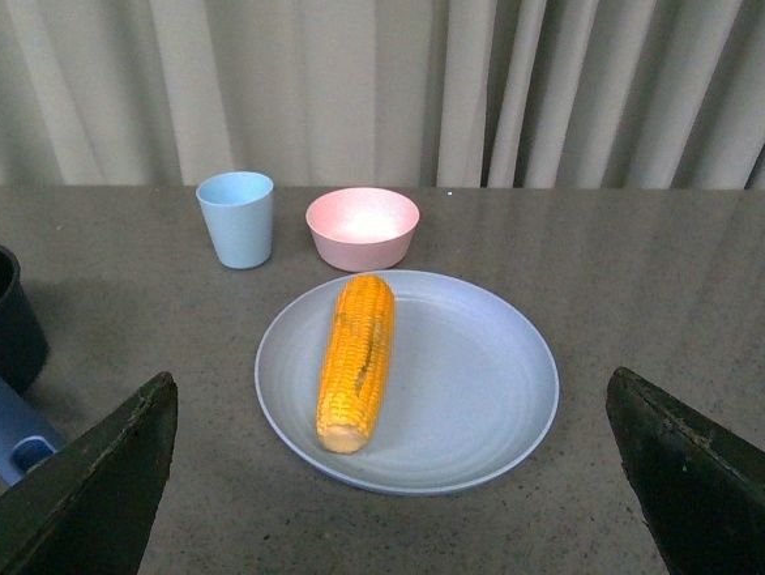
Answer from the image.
Prompt: lateral offset of the plate @ column 470, row 401 from the gripper fingers?
(A) left 0.08 meters
(B) right 0.08 meters
Response: (B)

Prompt: What vertical offset, in the gripper frame, lies between the plate @ column 470, row 401 and the gripper's approach axis?
(A) down 0.21 meters
(B) up 0.21 meters
Response: (A)

Prompt: The corn @ column 357, row 358 — how far ahead of the fingertips along the approach axis?
(A) 0.40 meters
(B) 0.11 meters
(C) 0.21 meters
Response: (C)

